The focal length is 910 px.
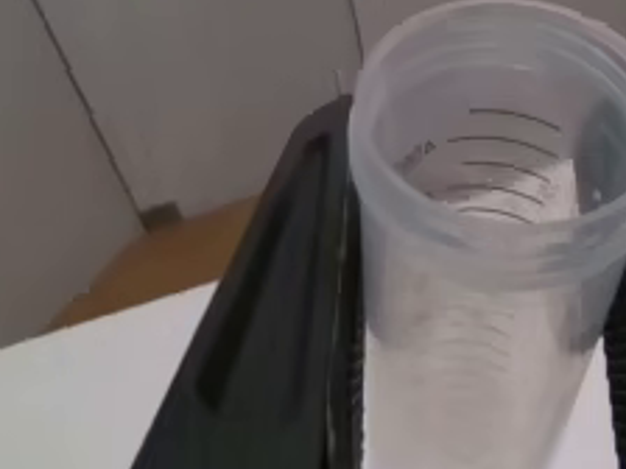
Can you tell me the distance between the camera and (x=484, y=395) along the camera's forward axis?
0.356 feet

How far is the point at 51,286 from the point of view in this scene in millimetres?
1388

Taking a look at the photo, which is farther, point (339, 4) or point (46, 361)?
point (339, 4)

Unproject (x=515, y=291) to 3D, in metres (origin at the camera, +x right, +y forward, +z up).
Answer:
(0.021, 0.092, -0.006)

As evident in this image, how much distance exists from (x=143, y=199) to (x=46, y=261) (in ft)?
0.60

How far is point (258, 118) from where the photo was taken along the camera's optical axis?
136.5 centimetres

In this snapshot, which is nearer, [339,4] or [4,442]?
[4,442]

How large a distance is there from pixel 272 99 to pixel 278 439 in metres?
1.28

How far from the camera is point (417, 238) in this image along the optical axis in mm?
91

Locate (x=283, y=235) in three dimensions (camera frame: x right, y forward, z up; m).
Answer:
(-0.003, 0.100, 0.000)

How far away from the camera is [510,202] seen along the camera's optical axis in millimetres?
123

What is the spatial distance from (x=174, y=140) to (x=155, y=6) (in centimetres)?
23.5

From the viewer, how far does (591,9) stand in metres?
1.04

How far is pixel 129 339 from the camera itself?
421mm

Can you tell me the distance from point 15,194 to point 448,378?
124.0 cm

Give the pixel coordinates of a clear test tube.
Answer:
(498, 227)

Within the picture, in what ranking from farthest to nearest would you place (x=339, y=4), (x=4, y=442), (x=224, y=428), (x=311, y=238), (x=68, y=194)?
(x=68, y=194) > (x=339, y=4) > (x=4, y=442) > (x=311, y=238) > (x=224, y=428)

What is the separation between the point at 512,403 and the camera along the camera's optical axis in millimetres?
110
